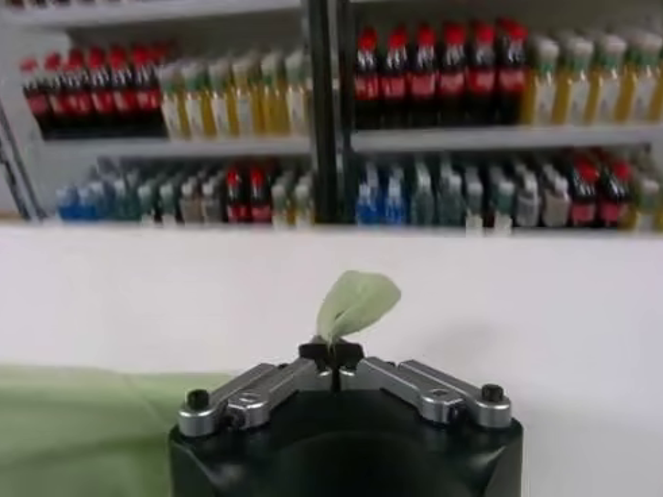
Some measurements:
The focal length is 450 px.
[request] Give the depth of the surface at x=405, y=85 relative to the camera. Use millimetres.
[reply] 1170
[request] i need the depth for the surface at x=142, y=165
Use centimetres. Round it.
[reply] 157
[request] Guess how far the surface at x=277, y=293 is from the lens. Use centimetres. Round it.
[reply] 44
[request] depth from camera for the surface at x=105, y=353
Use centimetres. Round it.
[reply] 38
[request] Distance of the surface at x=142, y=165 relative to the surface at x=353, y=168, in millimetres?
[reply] 810
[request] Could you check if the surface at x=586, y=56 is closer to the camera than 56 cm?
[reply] No
